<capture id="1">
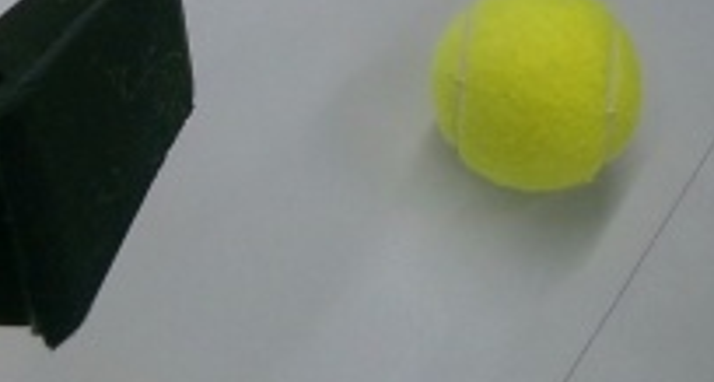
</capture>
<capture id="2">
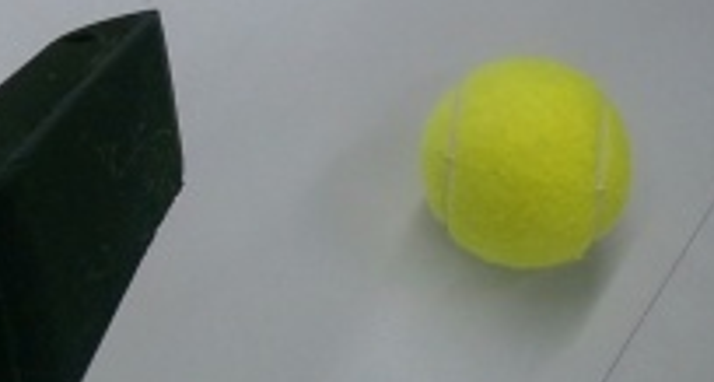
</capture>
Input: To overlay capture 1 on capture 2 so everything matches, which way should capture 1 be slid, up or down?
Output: Down.
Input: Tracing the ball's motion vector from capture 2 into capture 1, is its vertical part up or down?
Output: Up.
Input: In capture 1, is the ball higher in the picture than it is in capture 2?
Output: Yes.
